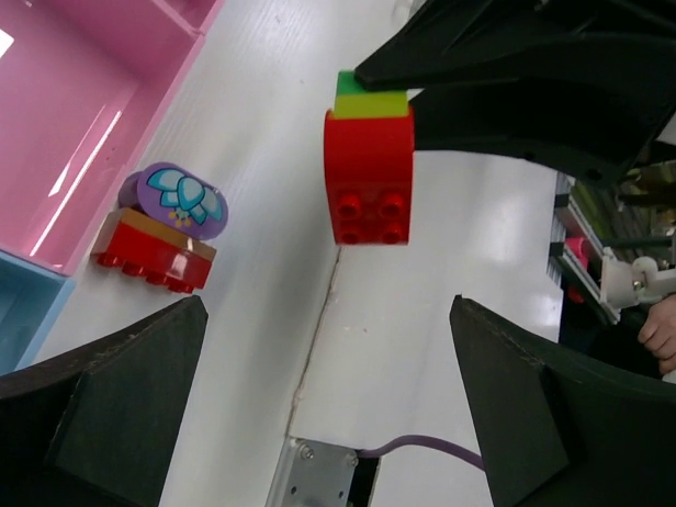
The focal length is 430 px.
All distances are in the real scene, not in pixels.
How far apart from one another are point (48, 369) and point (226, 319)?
24.0 cm

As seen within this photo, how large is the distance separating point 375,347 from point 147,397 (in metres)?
0.345

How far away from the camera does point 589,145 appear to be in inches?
7.78

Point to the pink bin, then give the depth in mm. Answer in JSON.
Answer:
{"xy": [67, 113], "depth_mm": 256}

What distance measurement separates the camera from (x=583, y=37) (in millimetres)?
157

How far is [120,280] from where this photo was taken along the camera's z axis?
274 mm

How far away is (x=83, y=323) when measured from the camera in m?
0.258

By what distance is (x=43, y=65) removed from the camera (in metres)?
0.248

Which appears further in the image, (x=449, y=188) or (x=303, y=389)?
(x=449, y=188)

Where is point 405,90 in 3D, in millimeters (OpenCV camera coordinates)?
(30, -71, 188)

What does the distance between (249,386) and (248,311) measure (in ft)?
0.194

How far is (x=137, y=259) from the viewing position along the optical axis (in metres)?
0.254

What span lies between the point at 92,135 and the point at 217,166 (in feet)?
0.285

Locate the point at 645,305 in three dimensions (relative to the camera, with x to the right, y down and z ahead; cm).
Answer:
(72.2, 12.2, 98.5)

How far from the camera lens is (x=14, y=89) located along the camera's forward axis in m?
0.239

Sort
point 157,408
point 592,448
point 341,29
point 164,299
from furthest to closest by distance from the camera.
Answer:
point 341,29 → point 164,299 → point 157,408 → point 592,448

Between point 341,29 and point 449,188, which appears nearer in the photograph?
point 341,29

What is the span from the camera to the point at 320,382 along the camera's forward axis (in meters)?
0.385
